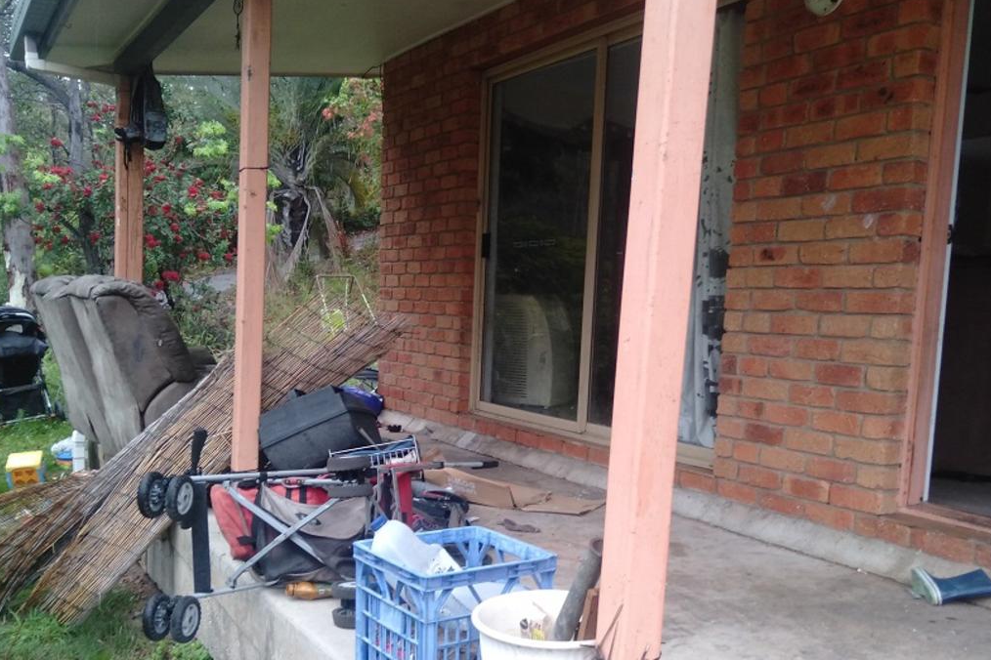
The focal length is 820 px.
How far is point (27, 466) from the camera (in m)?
5.430
